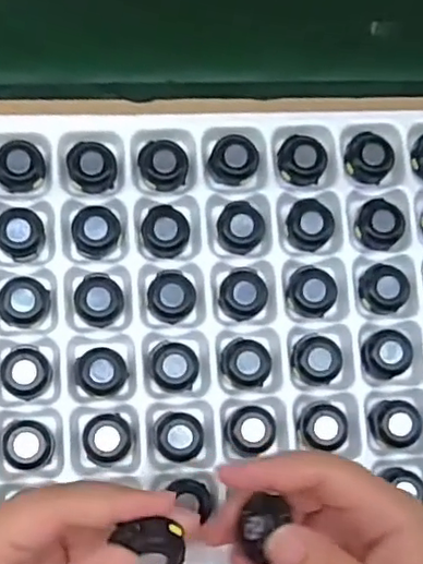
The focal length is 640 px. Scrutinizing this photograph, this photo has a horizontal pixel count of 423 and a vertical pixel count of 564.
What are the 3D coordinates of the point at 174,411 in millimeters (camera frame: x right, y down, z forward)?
(-22, 77, 371)

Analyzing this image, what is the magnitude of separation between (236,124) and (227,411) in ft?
0.58

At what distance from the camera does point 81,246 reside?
1.273ft

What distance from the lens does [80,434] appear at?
0.36 m

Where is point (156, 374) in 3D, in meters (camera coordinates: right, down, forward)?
(-0.034, 0.056, 0.376)

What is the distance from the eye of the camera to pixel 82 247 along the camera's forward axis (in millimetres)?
388

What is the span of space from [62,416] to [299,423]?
141mm

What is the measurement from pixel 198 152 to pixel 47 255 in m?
0.11

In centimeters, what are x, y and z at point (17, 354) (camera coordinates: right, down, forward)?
(-11.3, 4.2, 36.3)

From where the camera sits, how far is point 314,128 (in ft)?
1.40

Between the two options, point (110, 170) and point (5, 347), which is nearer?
point (5, 347)

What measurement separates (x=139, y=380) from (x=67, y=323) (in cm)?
5.4

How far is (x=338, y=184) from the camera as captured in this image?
0.42 meters

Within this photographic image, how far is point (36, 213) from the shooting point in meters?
0.39

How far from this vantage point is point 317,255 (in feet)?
1.35

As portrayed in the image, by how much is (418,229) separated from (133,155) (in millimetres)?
183

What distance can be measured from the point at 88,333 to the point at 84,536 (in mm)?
146

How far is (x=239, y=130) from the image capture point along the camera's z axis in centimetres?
42.0

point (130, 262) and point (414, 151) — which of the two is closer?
point (130, 262)

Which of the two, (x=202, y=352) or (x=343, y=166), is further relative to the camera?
(x=343, y=166)

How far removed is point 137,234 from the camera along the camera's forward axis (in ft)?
1.30
